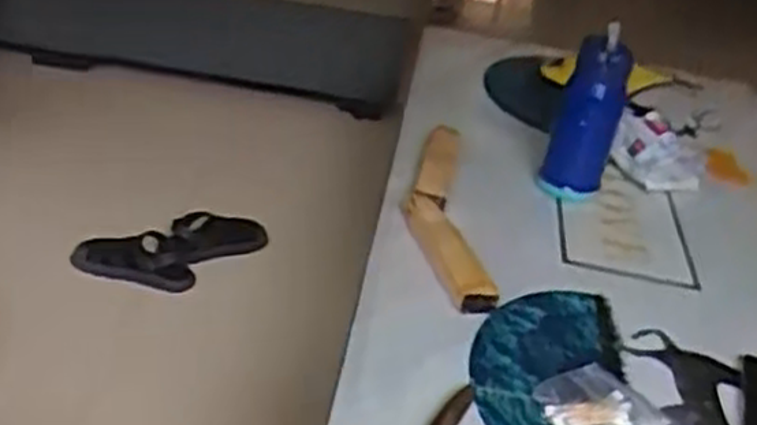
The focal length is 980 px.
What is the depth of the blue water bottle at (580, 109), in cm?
123.2
